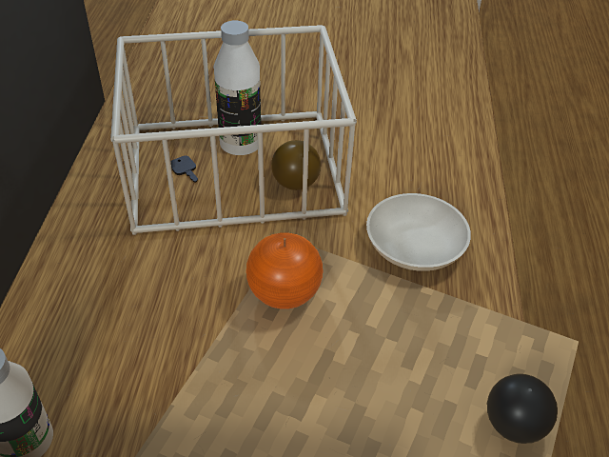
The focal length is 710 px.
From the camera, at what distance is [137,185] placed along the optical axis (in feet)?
2.663

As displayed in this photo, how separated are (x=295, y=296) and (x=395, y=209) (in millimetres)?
183

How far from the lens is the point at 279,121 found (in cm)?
91.5

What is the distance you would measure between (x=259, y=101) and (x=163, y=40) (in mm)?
128

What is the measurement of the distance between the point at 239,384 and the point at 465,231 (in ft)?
0.944

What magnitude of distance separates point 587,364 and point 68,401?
55.24 inches

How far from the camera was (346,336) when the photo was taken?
2.224ft

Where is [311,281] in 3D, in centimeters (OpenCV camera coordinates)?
(0.7, 4.9, 66.4)

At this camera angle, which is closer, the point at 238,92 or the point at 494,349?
the point at 494,349

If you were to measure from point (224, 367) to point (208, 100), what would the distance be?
1.202 feet

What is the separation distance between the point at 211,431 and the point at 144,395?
0.236 feet

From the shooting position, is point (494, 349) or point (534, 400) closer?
point (534, 400)

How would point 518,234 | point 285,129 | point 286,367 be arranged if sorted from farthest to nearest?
point 518,234
point 285,129
point 286,367

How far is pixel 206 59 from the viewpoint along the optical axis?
835 mm

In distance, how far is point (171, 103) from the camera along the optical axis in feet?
2.856

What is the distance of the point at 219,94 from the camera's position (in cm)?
81.3

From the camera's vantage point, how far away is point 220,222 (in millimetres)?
772

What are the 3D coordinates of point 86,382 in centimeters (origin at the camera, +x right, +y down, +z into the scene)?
(-19.6, 13.8, 63.7)

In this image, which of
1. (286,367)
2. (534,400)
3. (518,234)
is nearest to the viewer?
(534,400)

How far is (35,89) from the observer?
1.112 m

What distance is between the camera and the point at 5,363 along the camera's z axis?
1.700ft

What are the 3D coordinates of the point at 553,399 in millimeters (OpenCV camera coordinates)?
(203, 140, 580)
